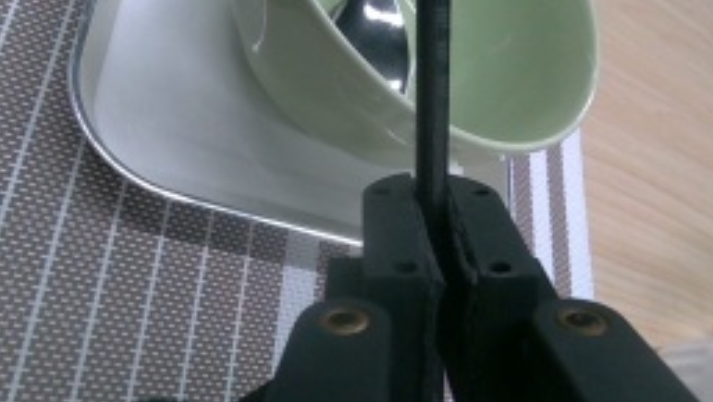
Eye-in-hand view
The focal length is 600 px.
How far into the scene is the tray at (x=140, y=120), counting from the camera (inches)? It's about 6.7 inches away.
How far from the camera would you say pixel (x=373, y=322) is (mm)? It's about 72 millimetres away.
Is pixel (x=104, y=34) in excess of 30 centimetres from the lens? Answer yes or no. no
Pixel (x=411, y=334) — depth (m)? 0.079 metres.
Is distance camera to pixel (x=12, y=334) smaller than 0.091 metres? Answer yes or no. no
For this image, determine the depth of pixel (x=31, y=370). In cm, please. Roughly 14.1 centimetres from the viewpoint.
